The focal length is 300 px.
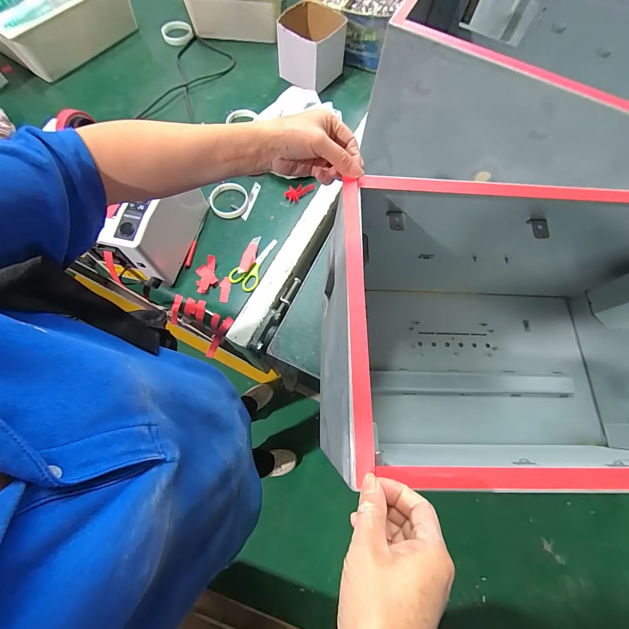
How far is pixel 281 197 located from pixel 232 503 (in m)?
0.589

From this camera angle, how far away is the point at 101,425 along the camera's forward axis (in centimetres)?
20.7

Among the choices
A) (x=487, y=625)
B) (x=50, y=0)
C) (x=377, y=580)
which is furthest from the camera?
(x=487, y=625)

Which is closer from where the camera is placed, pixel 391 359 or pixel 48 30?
pixel 391 359

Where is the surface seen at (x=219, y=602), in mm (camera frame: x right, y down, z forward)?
(-325, 986, 1025)

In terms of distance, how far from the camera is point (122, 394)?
22.6 centimetres

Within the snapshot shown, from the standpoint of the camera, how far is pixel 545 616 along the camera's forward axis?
3.450 feet

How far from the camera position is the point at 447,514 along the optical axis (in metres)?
1.143

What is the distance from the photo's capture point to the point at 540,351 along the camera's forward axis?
0.599 meters

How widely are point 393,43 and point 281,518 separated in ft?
4.520

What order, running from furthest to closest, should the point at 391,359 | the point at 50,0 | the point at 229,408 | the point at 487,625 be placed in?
the point at 487,625
the point at 50,0
the point at 391,359
the point at 229,408

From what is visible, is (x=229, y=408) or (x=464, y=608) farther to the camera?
(x=464, y=608)

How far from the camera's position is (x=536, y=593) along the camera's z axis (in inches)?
42.48

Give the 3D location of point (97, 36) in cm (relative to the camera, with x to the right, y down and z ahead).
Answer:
(-58.8, -75.2, 81.2)

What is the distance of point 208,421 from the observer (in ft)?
1.164

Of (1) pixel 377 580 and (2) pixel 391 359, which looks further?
(2) pixel 391 359

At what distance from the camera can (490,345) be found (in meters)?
0.601

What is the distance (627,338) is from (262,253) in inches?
27.50

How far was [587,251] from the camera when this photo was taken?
19.19 inches

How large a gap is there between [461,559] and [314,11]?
1.785 metres

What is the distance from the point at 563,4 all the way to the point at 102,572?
97.2 cm

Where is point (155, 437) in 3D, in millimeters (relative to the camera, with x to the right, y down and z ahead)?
(-125, 96, 236)

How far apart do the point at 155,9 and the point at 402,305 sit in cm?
106.1
